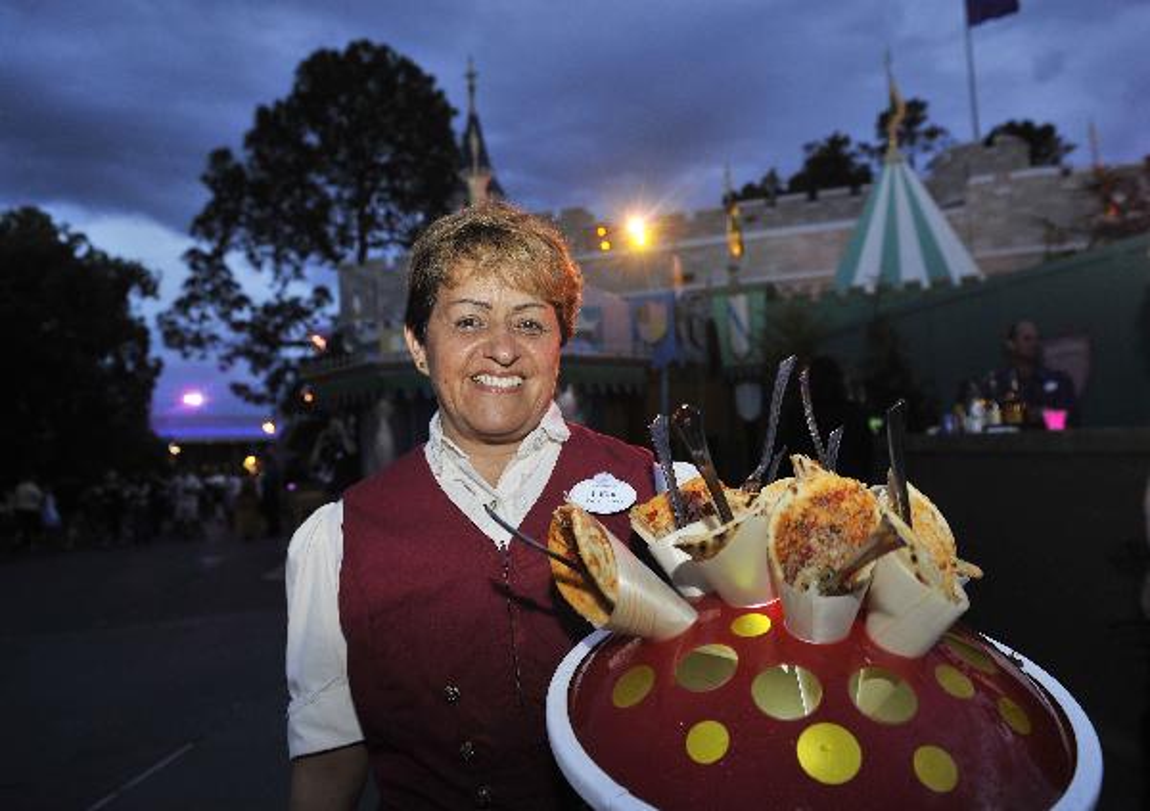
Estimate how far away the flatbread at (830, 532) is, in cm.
86.0
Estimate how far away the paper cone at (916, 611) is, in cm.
85.4
